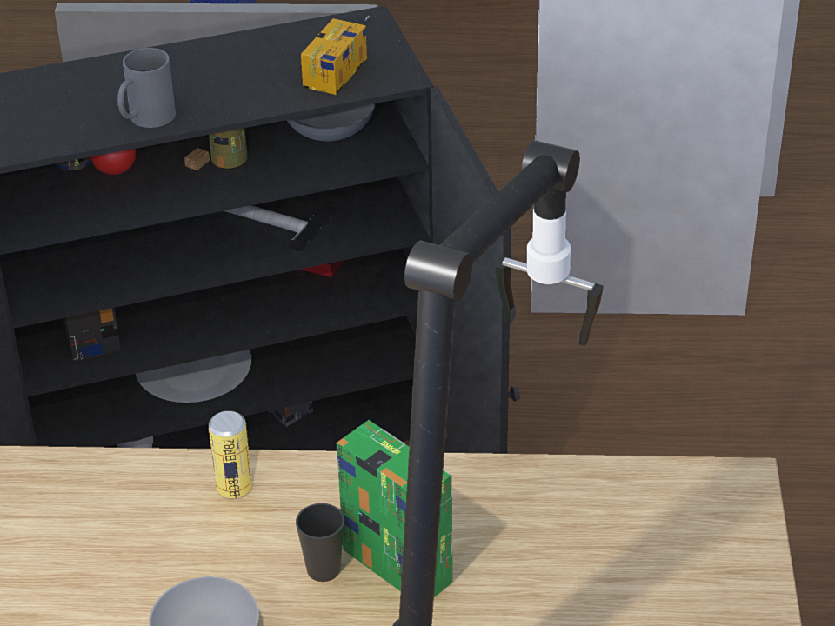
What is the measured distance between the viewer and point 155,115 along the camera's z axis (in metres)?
3.21

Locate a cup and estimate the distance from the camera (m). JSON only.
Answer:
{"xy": [321, 540], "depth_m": 2.539}

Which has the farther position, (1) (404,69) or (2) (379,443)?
(1) (404,69)

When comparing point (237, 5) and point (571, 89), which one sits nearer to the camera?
point (571, 89)

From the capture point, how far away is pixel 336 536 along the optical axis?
8.357 feet

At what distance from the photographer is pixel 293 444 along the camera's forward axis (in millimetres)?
3813

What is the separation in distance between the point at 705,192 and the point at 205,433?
3.805 feet

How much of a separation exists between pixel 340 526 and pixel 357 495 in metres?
0.07

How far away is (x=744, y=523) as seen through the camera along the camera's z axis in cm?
267.9

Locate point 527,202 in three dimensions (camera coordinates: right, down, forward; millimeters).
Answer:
(129, -130, 2180)

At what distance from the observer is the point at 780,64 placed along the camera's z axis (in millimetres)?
4216

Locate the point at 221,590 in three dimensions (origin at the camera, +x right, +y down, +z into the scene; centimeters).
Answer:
(-27.1, 38.3, 256.6)

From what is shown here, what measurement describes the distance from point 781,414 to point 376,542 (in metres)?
1.54

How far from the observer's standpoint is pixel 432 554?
2198 mm

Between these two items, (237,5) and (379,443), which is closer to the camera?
(379,443)

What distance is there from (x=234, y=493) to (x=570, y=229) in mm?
1463

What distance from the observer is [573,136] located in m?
3.83

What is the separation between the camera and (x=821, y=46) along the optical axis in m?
4.97
